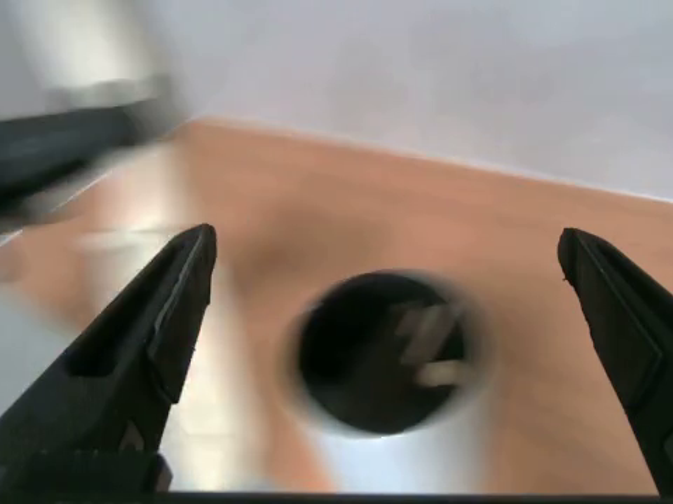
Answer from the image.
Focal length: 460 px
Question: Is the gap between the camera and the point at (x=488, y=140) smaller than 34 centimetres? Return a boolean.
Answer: false

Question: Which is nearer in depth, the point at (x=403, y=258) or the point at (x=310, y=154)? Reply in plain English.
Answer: Between the point at (x=403, y=258) and the point at (x=310, y=154), the one that comes first in depth is the point at (x=403, y=258).

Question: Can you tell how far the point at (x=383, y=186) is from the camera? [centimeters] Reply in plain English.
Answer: The point at (x=383, y=186) lies at roughly 85.0 centimetres from the camera.

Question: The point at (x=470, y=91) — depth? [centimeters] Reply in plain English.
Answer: Relative to the camera, the point at (x=470, y=91) sits at a depth of 70.7 centimetres.

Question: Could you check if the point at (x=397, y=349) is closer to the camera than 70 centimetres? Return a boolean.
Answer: true

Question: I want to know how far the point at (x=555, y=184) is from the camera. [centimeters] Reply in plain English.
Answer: The distance from the camera to the point at (x=555, y=184) is 73.1 centimetres.

